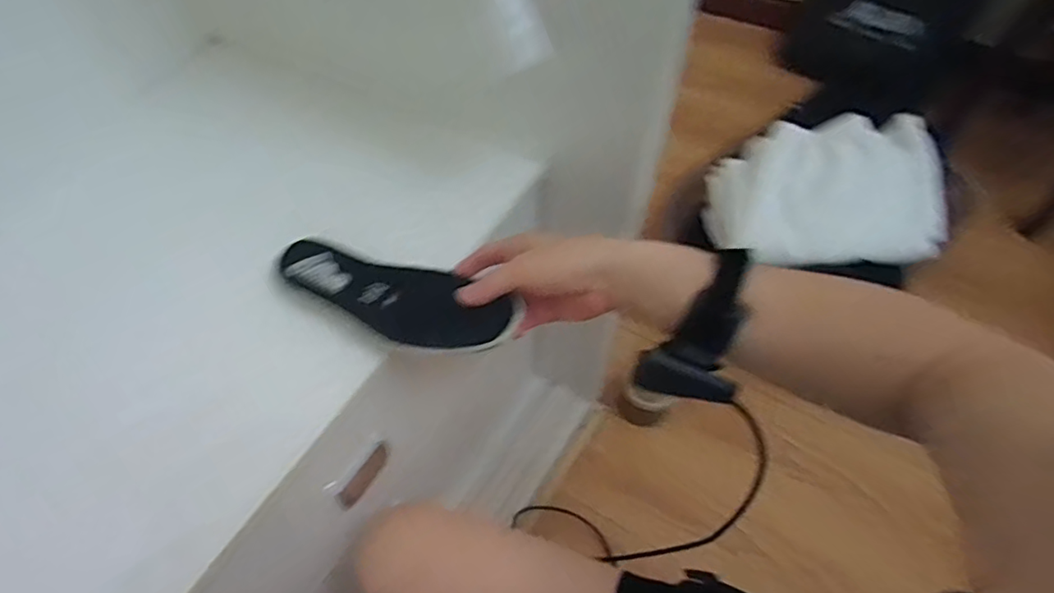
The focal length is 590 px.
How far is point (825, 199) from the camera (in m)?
0.949
